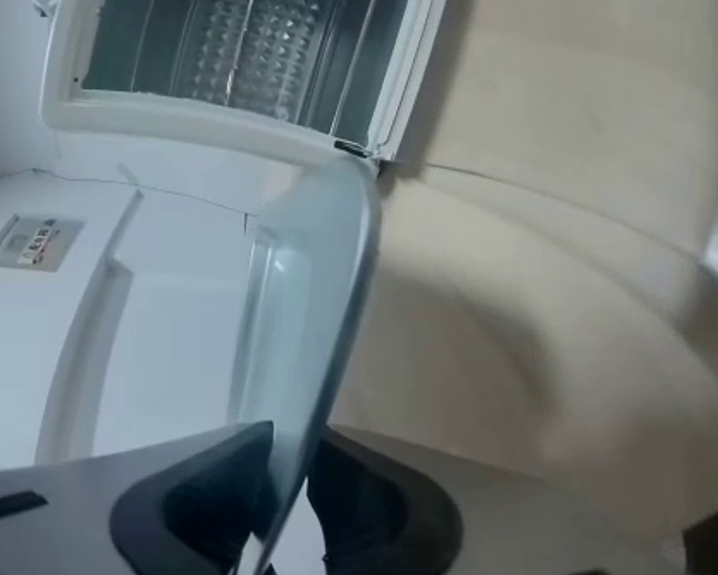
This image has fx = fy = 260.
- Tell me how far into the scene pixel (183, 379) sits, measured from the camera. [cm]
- 94 centimeters
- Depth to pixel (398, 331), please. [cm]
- 20 centimeters
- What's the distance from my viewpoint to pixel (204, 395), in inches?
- 38 inches
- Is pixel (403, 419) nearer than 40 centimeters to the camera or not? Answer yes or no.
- yes
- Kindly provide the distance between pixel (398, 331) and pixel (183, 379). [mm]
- 1161 millimeters
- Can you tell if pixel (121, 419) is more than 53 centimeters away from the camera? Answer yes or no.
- yes
